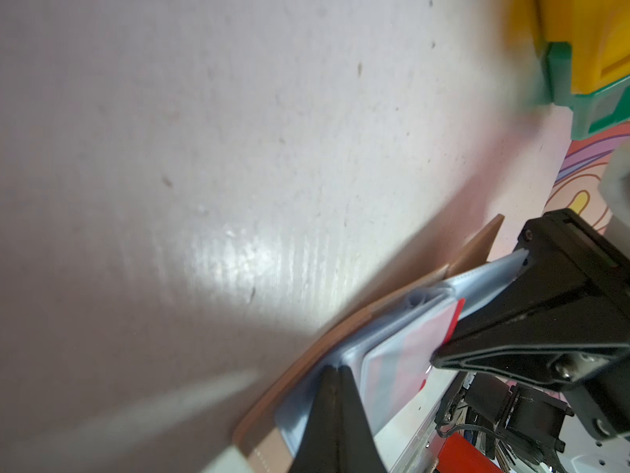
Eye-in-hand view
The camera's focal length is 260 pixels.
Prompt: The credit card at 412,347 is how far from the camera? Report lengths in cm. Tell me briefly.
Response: 12.3 centimeters or so.

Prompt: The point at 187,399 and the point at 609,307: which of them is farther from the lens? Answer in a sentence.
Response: That's the point at 609,307.

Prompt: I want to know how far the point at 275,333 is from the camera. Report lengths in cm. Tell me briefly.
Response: About 7.7 centimeters from the camera.

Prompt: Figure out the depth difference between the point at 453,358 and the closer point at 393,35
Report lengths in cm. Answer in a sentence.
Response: I'd say 7.7 centimeters.

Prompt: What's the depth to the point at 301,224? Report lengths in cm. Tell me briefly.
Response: About 6.8 centimeters.

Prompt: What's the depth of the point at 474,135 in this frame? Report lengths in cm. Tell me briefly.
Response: Roughly 12.5 centimeters from the viewpoint.

